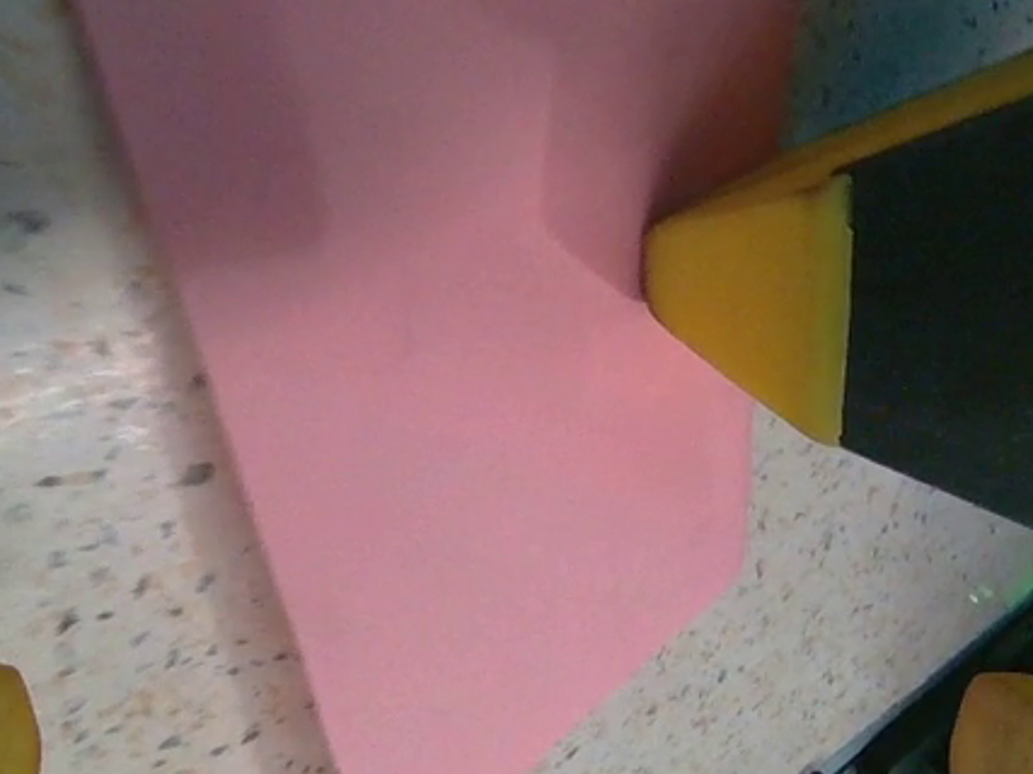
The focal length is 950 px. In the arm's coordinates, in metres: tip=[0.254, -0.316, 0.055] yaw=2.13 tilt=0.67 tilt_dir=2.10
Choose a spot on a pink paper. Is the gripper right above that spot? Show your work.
Pink paper: pixel (414, 42)
Where the gripper would land: (284, 513)
Offset right in the image ≈ 0.023 m
Offset up in the image ≈ 0.057 m
Image right, in the arm's axes = (cos(yaw), sin(yaw)) = (cos(2.13), sin(2.13)) = (-0.531, 0.848)
Image up, in the arm's axes = (-sin(yaw), cos(yaw)) = (-0.848, -0.531)
Move = offset right × image right + offset up × image up = 0.023 × (-0.531, 0.848) + 0.057 × (-0.848, -0.531) = (-0.061, -0.011) m
New position = tip + move = (0.254, -0.316) + (-0.061, -0.011) = (0.193, -0.327) m
Length of the move = √((-0.061)² + (-0.011)²) = 0.062 m
Lined up (within 0.02 m)? 0.062 ≥ 0.02, so no
